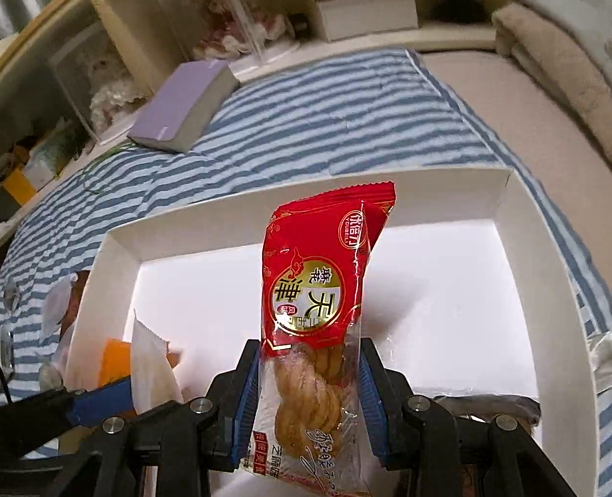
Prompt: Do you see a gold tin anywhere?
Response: no

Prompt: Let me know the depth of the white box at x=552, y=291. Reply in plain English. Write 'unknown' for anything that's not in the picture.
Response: The range from the camera to the white box at x=552, y=291 is 12.5 centimeters.

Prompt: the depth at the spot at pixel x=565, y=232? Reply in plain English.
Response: The spot at pixel x=565, y=232 appears at a camera distance of 17.6 centimeters.

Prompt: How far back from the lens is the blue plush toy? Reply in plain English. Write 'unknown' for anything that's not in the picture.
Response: unknown

